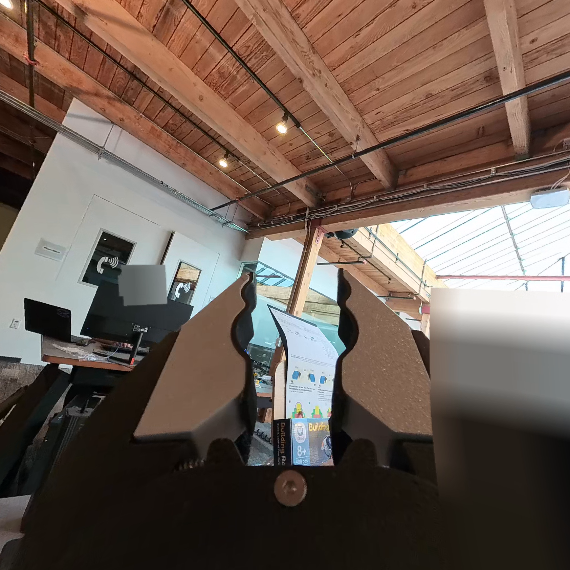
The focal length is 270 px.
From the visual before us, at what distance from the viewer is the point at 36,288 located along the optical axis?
3651mm

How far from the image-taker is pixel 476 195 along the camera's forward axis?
258.8 centimetres

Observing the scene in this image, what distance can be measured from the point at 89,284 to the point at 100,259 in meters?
0.380

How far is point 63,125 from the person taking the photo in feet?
12.555

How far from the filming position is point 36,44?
124.40 inches

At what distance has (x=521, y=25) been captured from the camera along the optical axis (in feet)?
5.884

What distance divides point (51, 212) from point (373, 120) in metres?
4.082

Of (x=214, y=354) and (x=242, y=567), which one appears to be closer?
(x=242, y=567)

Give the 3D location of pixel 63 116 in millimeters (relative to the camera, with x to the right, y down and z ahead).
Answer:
(-3171, -2401, 4260)

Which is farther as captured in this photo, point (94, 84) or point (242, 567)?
point (94, 84)

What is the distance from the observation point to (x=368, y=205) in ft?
11.512

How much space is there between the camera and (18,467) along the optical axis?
4.380ft

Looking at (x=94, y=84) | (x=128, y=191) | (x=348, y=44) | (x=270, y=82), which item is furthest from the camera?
(x=128, y=191)

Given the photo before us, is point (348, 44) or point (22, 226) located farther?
point (22, 226)

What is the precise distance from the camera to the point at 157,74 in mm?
2737

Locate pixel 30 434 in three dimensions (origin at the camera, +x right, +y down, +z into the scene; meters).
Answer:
(-1.196, 0.716, 1.321)

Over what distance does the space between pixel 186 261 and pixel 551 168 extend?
185.44 inches

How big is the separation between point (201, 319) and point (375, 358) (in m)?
0.062

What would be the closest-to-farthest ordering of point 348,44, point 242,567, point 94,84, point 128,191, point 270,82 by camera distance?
1. point 242,567
2. point 348,44
3. point 270,82
4. point 94,84
5. point 128,191

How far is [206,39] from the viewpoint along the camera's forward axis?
2.571 m

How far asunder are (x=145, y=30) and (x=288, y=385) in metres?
3.430

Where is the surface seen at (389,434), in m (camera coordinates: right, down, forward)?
(0.024, 0.035, 0.060)

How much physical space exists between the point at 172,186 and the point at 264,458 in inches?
165.73
